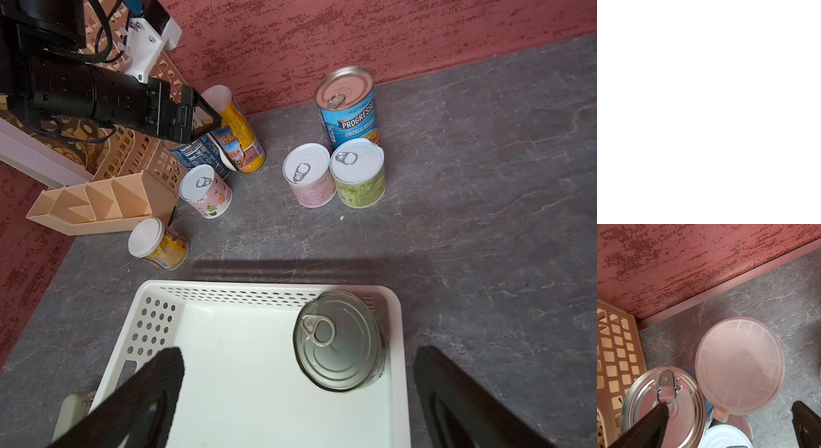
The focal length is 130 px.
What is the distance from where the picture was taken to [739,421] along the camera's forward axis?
7.03 inches

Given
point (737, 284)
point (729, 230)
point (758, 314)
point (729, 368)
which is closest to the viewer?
point (729, 368)

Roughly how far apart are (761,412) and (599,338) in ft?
0.872

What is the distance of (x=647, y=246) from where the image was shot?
0.606 feet

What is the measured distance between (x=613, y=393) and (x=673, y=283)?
183 millimetres

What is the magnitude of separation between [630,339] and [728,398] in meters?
0.236

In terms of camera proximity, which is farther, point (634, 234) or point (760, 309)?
point (760, 309)

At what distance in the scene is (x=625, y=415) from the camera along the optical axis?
0.142 metres

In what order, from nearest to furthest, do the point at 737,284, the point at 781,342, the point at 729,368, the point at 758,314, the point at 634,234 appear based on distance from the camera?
the point at 729,368 → the point at 634,234 → the point at 781,342 → the point at 758,314 → the point at 737,284

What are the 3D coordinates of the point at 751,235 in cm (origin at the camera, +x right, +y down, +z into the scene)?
(7.3, -15.9, 20.8)

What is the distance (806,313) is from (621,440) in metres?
0.278

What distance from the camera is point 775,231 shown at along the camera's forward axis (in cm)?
21.3

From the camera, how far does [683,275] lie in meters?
0.245

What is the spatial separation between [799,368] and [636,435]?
0.752 ft

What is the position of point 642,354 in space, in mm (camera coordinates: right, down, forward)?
(-124, 34, 274)

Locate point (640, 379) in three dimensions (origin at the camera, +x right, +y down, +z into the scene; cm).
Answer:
(-6.8, 4.2, 14.4)

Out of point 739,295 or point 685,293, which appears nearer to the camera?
point 739,295

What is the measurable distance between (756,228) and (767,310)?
0.128 m

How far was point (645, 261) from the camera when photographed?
0.668ft

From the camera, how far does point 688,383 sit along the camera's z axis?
13.3cm

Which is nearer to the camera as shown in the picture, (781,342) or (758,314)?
(781,342)

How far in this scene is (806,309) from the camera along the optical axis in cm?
21.4

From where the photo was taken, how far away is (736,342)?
0.093 meters
